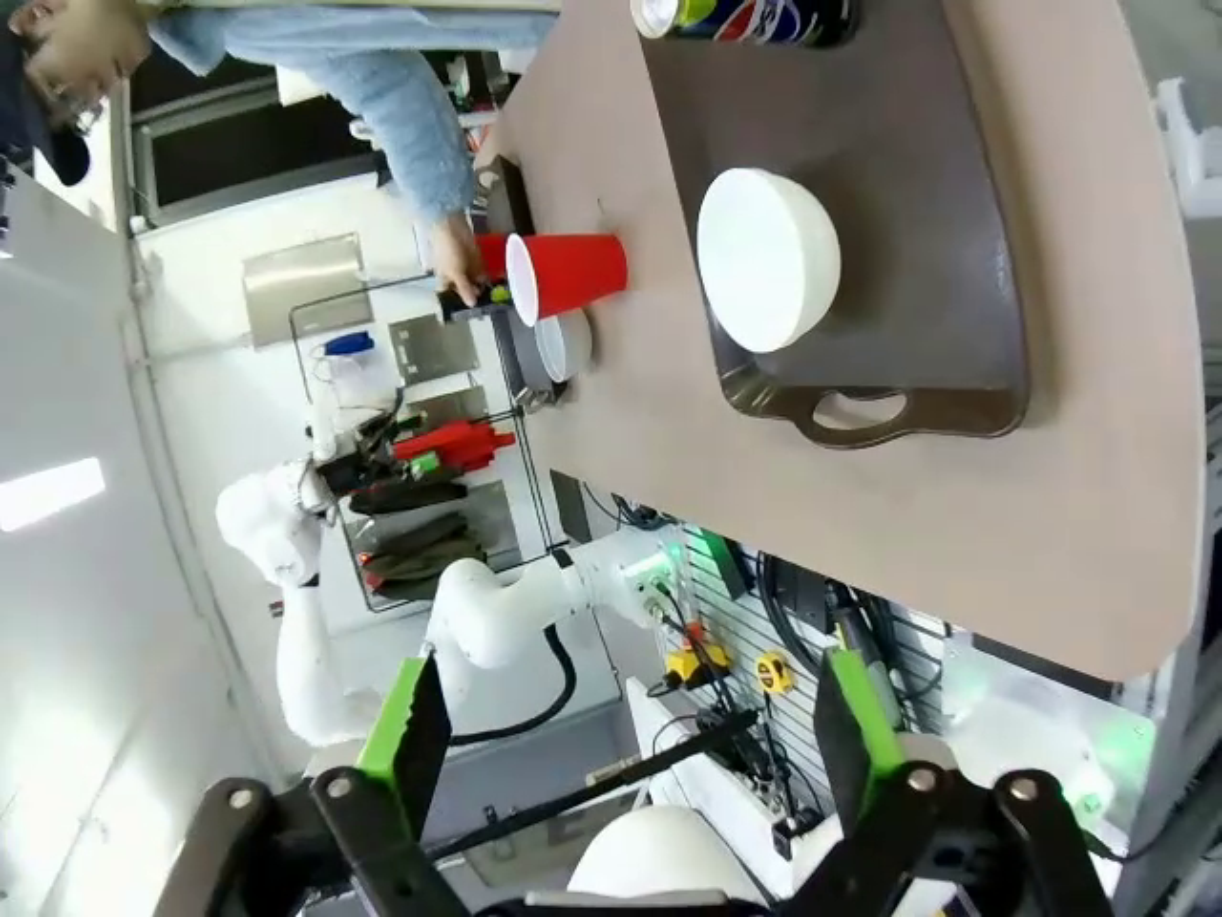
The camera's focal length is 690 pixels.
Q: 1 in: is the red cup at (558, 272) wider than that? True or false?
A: True
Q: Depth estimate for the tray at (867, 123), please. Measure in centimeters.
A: 33.7 cm
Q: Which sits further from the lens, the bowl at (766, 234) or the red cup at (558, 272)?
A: The red cup
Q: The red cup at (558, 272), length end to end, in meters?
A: 0.125 m
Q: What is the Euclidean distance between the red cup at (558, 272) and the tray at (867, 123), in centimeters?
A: 38.2 cm
